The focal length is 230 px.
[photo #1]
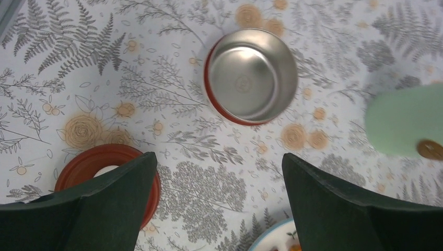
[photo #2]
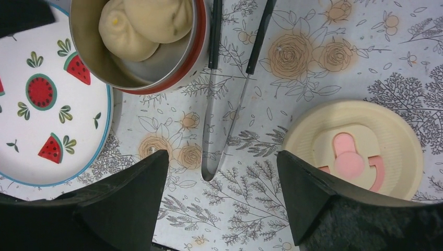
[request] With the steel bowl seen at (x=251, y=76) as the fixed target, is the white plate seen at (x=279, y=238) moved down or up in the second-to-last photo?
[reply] Up
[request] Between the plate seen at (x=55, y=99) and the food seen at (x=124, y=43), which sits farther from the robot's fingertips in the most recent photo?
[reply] The plate
